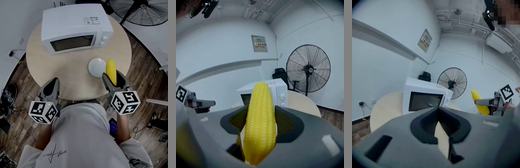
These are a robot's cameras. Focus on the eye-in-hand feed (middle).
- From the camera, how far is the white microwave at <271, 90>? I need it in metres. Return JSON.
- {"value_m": 0.343}
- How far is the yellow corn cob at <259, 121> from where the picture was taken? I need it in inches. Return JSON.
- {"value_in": 2.6}
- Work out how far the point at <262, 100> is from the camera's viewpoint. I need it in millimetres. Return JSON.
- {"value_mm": 95}
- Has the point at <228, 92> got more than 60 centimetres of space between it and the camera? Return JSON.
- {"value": true}
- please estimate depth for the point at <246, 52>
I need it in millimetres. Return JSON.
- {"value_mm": 1056}
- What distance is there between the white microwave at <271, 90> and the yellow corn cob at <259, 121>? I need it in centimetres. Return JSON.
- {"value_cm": 28.9}
